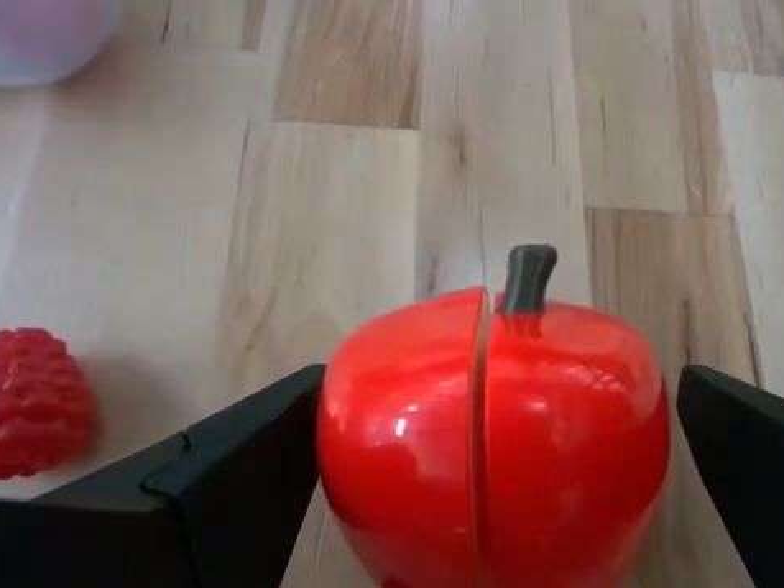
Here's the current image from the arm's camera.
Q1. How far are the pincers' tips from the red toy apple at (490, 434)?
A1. About 0.040 metres straight-line.

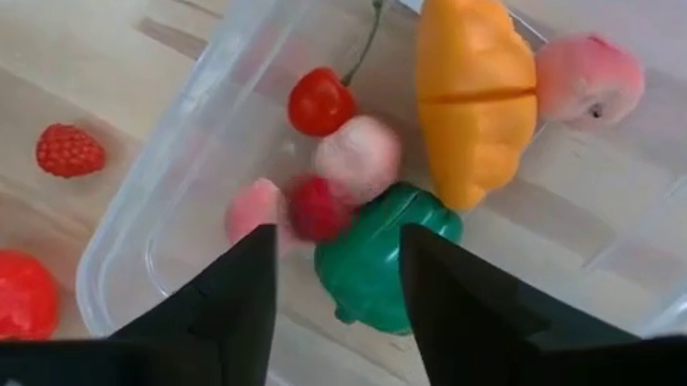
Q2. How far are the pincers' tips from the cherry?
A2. About 0.068 metres straight-line.

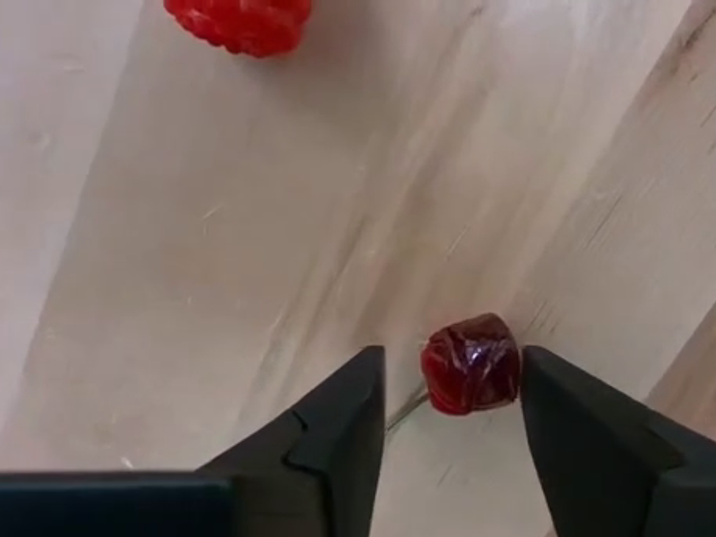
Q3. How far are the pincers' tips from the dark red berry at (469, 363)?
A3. About 0.006 metres straight-line.

